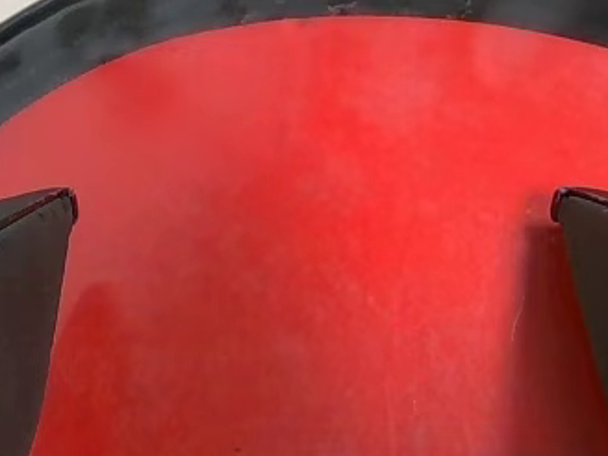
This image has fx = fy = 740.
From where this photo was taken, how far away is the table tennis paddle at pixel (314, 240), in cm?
11.4 centimetres
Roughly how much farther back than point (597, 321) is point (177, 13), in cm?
4.5 centimetres
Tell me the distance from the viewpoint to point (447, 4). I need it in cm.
13.3 centimetres
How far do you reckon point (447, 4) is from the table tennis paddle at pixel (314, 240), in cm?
5.3 centimetres
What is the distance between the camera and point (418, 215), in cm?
11.4 centimetres
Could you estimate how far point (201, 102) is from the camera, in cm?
13.0 centimetres
